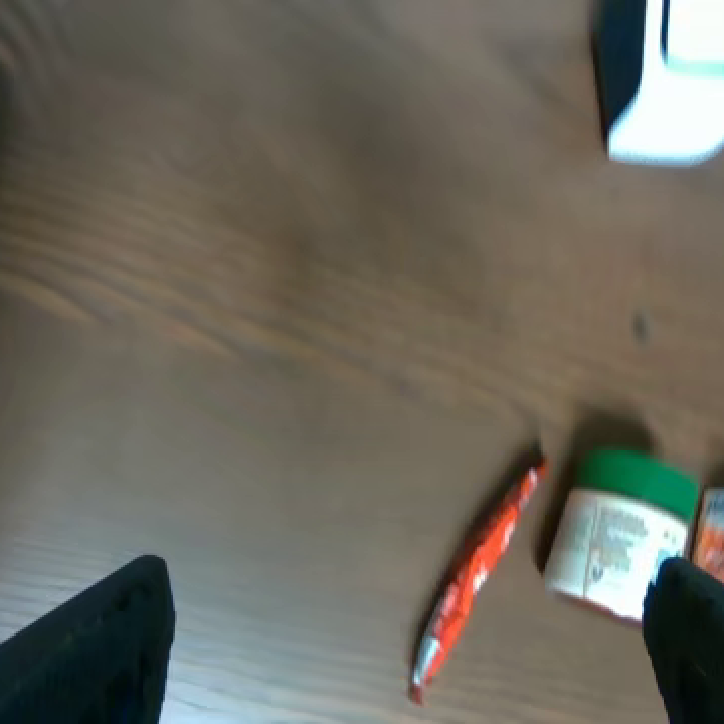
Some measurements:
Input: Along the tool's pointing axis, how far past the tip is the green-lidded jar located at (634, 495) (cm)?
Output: Roughly 20.7 centimetres.
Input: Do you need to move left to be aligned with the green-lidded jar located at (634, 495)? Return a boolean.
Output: false
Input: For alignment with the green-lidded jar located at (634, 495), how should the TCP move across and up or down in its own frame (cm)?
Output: Right by 12.1 centimetres; down by 14.1 centimetres.
